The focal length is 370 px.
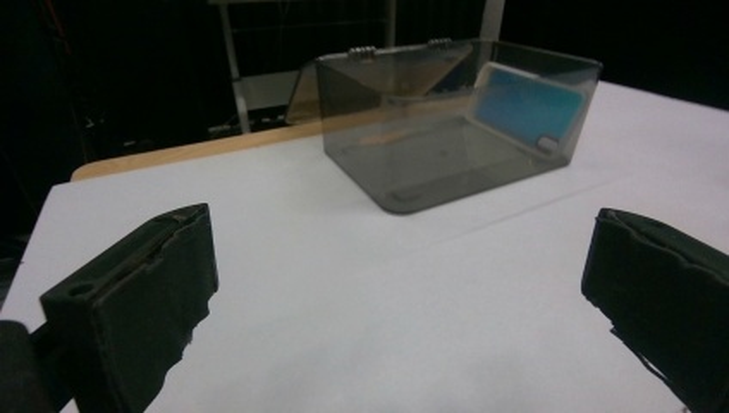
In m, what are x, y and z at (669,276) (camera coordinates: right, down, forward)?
(0.056, 0.013, 0.067)

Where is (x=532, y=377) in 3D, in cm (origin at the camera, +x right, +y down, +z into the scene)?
(8.5, 8.6, 18.5)

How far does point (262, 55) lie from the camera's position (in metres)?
1.683

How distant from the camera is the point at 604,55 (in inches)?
43.30

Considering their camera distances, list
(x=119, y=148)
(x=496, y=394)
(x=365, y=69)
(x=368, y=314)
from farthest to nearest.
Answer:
(x=119, y=148)
(x=365, y=69)
(x=368, y=314)
(x=496, y=394)

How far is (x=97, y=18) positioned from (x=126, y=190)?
147.6 centimetres

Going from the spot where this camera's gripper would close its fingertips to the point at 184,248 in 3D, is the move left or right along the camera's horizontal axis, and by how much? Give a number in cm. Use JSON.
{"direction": "left", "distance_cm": 4.7}

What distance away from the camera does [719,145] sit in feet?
1.384

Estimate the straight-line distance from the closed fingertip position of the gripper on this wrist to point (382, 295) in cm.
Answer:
13.1

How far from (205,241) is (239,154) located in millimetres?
348

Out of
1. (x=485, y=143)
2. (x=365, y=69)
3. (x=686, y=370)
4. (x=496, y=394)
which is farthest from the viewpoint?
(x=365, y=69)

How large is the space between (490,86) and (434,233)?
4.66 inches

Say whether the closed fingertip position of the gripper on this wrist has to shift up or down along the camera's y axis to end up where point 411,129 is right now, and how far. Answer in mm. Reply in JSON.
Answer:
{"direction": "up", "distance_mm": 62}

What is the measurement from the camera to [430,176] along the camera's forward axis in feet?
0.978

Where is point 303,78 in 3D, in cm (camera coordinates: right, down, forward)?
(-6.6, -14.2, 41.3)

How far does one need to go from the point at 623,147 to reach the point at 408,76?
0.846 ft

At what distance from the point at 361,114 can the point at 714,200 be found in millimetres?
318

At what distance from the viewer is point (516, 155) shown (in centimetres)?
33.3

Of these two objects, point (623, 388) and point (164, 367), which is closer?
point (164, 367)

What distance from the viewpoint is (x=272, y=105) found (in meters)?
1.755

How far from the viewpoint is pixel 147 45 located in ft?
4.661

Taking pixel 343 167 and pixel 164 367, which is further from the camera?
pixel 343 167

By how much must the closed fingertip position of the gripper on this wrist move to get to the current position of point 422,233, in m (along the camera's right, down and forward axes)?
(0.035, 0.014, 0.175)

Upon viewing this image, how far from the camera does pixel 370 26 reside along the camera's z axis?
1.811m

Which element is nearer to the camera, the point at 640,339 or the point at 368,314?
the point at 640,339

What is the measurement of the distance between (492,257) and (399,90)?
247 millimetres

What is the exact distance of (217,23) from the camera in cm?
148.1
